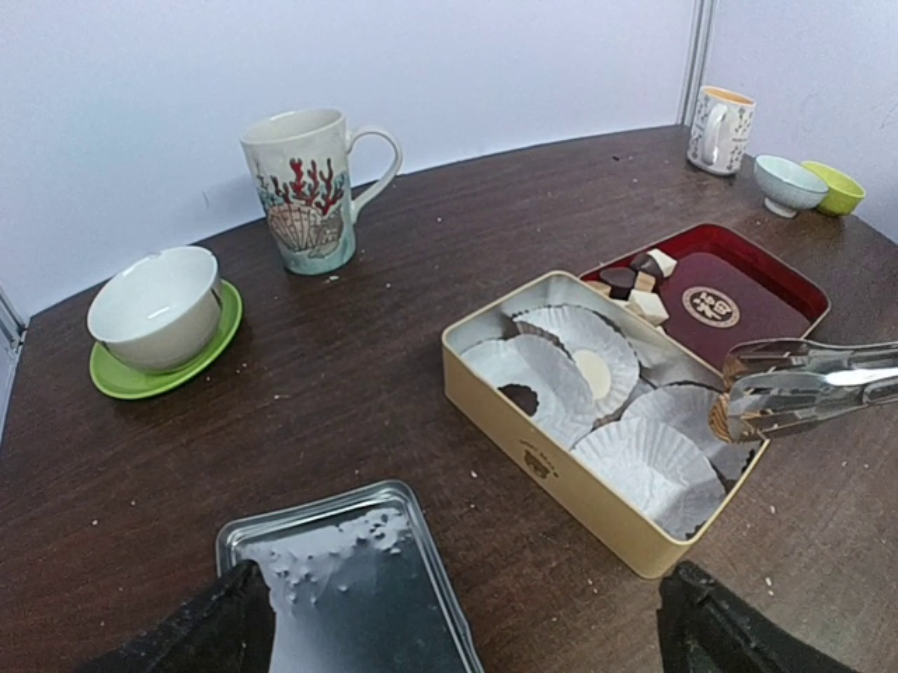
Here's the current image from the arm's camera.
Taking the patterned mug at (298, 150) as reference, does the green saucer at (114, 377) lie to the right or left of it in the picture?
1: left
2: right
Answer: 1
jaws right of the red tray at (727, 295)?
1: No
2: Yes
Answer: 1
